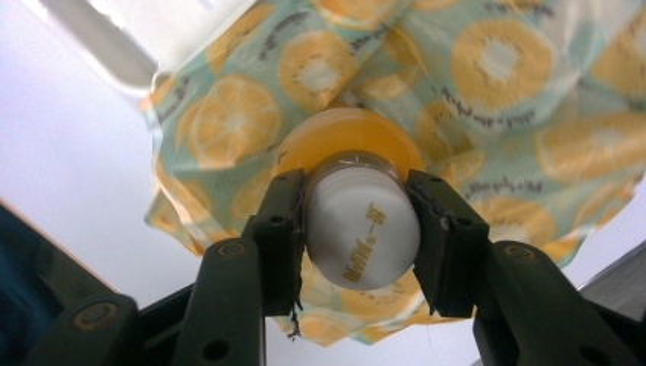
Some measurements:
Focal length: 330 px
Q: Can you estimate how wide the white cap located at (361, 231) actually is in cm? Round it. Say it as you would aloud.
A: Three centimetres.
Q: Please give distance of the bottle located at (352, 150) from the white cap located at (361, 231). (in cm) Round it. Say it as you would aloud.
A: Three centimetres.
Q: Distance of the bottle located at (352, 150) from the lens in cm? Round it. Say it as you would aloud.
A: Eleven centimetres.
